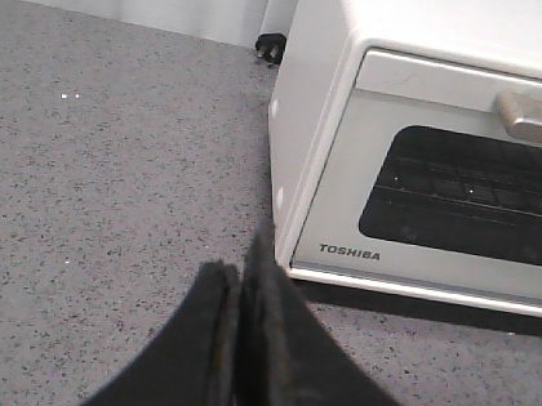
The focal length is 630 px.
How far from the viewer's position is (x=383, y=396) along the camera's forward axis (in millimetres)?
78

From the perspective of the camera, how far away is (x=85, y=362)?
368 millimetres

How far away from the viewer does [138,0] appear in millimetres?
697

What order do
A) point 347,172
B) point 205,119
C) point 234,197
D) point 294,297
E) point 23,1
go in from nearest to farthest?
point 294,297, point 347,172, point 234,197, point 205,119, point 23,1

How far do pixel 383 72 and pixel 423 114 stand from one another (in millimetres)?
36

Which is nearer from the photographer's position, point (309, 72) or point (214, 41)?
point (309, 72)

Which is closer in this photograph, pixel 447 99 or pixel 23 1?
pixel 447 99

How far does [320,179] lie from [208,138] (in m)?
0.22

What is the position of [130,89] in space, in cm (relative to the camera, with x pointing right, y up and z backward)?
(-13.6, 11.0, -60.4)

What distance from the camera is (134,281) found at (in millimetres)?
422

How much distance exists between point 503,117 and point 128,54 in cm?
44.2

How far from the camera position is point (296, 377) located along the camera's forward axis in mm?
80

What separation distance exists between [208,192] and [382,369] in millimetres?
192

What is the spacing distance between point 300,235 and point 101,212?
0.514 ft

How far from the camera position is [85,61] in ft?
2.05

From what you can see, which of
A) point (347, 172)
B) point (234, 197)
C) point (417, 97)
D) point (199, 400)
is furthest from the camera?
point (234, 197)

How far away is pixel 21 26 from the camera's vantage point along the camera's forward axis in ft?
2.12

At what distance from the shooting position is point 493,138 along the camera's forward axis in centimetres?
35.6

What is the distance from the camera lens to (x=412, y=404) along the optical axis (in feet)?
1.31

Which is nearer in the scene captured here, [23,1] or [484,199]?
[484,199]

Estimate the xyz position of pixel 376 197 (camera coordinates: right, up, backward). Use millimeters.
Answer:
(63, 3, -384)

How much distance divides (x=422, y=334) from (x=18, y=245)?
28.1cm

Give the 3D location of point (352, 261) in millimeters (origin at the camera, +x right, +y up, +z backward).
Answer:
(53, -38, -418)
